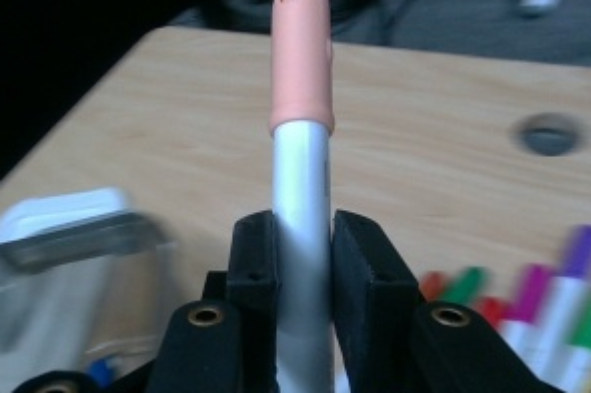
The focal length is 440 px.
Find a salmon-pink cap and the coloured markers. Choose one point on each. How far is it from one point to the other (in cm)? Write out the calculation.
Salmon-pink cap: at (301, 59), depth ≈ 11.6 cm
Coloured markers: at (557, 299), depth ≈ 26.9 cm
Difference in the image plane ≈ 19.6 cm
Depth difference = 26.9 - 11.6 = 15.3 cm
Total distance = √(difference in the image plane² + depth difference²) = √(19.6² + 15.3²) = 24.9 cm
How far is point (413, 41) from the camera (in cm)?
139.3
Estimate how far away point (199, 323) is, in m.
0.071
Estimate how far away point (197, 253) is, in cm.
39.6
